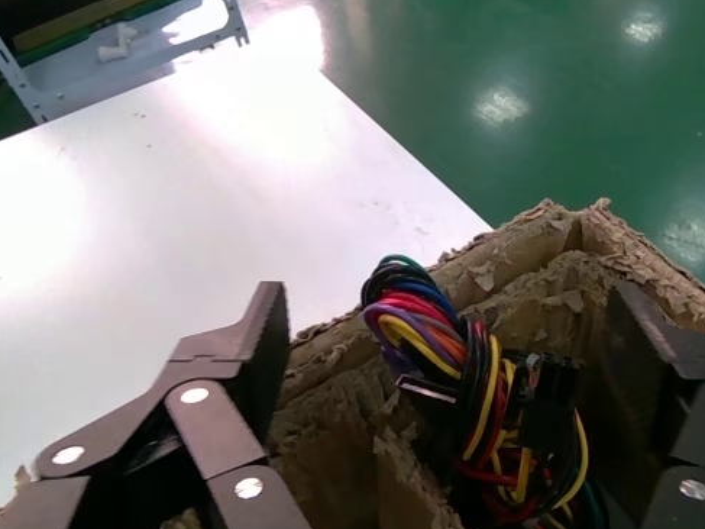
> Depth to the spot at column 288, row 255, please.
57.5 cm, roughly.
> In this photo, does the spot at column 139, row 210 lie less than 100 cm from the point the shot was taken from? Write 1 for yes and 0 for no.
1
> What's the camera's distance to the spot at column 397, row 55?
Around 193.9 cm.
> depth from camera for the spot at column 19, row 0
The depth is 152.9 cm.
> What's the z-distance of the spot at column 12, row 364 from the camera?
It's 55.3 cm away.
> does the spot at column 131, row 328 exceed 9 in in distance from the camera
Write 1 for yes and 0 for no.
1
